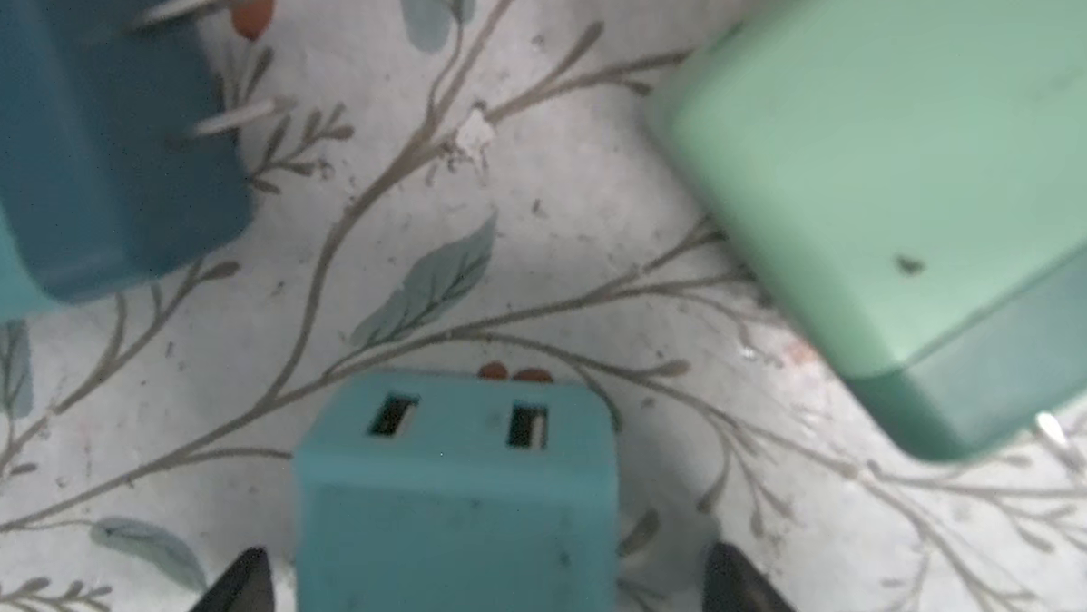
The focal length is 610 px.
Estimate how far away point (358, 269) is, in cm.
9.2
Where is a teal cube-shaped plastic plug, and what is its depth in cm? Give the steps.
Location: (457, 478)
Endpoints: (298, 575), (615, 575)
Apparent span = 615 - 298 = 317 px
Actual span ≈ 3.9 cm
Distance from the camera = focal length × actual span / apparent span = 610 × 3.9 / 317 = 7.5 cm
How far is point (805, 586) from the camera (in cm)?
9.5
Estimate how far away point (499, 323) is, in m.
0.091
